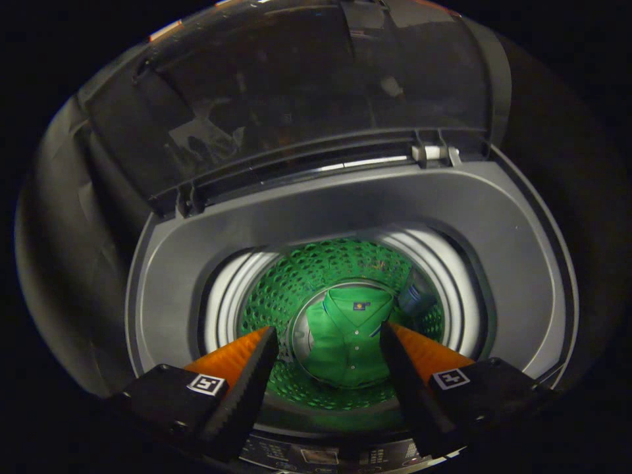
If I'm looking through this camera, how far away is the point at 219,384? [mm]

Approximately 61 mm

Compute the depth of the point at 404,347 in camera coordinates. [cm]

Approximately 10.1 cm

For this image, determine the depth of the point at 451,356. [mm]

Approximately 79 mm

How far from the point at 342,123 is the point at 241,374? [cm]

Approximately 20.3 cm

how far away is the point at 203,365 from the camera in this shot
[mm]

Approximately 80 mm

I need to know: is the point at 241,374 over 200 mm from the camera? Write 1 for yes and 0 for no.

0

